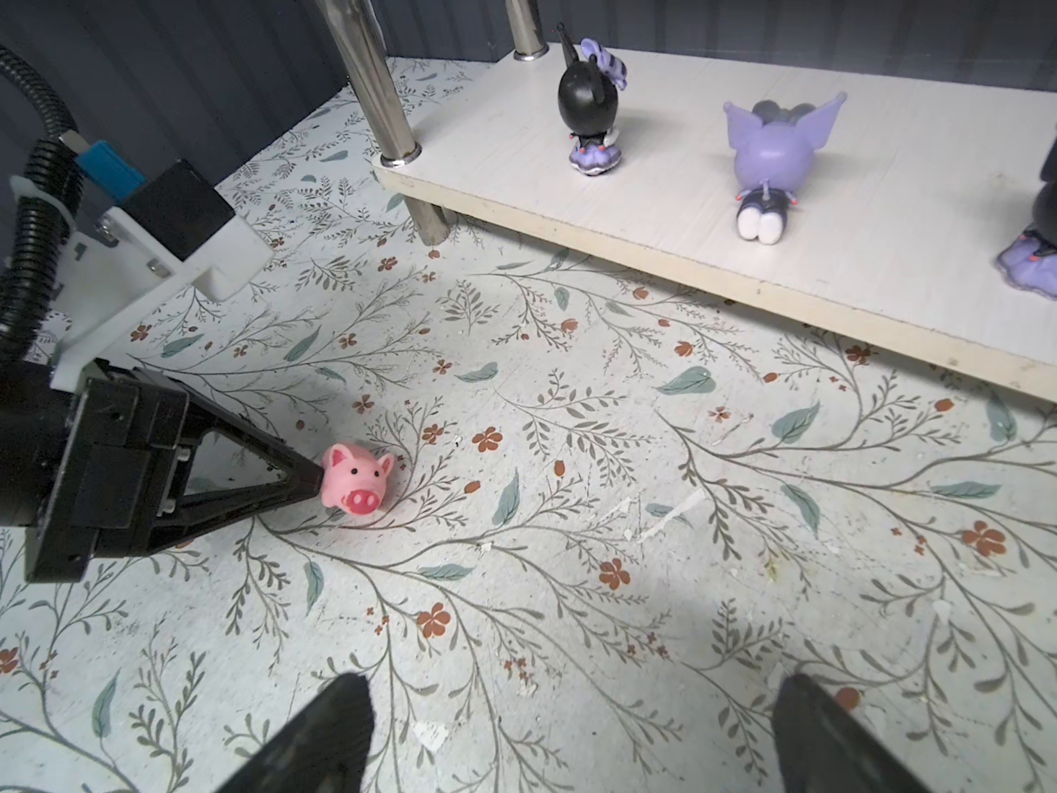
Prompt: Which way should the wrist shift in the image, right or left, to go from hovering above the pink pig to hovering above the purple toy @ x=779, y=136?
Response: right

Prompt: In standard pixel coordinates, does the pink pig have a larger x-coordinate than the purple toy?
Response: no

